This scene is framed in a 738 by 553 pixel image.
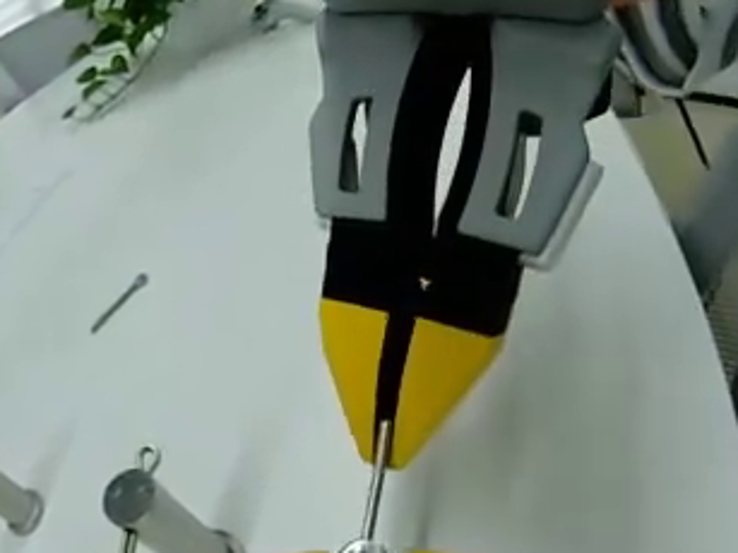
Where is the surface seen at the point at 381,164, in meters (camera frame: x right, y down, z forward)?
(0.003, -0.030, 0.133)

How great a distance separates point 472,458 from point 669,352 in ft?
0.362

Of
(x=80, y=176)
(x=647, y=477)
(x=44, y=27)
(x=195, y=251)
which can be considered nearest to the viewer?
(x=647, y=477)

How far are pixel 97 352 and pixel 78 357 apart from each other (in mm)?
16

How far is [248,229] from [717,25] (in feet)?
0.965

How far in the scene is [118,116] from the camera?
622mm

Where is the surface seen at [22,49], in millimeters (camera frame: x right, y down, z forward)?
(-927, -651, 1052)

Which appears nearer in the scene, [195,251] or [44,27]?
[195,251]

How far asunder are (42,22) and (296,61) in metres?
1.082

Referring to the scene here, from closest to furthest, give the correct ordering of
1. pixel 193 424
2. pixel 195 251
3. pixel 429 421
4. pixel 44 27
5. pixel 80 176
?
pixel 429 421 < pixel 193 424 < pixel 195 251 < pixel 80 176 < pixel 44 27

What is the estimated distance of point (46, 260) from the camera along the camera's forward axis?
1.212 ft

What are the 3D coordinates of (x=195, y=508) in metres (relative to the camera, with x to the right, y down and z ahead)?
(-0.073, 0.096, 0.190)

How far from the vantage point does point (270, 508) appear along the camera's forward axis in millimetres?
187

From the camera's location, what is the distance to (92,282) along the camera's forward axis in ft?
1.078

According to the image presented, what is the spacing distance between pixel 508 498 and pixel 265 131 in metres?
0.388

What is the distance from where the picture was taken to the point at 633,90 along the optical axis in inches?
43.21

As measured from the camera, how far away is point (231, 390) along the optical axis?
23.6cm

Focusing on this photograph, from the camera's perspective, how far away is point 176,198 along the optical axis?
1.294ft

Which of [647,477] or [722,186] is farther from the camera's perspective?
[722,186]

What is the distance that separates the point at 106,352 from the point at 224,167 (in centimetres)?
20.3

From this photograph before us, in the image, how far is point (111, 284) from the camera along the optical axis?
32.0cm

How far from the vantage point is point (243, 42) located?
0.785 m

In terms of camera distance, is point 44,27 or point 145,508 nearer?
point 145,508
